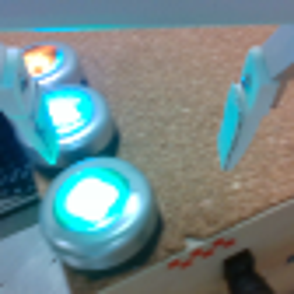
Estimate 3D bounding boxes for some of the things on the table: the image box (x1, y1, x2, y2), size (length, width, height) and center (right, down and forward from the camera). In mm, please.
silver round push light: [42, 158, 158, 270]; [64, 62, 41]; [-27, 43, 226] mm

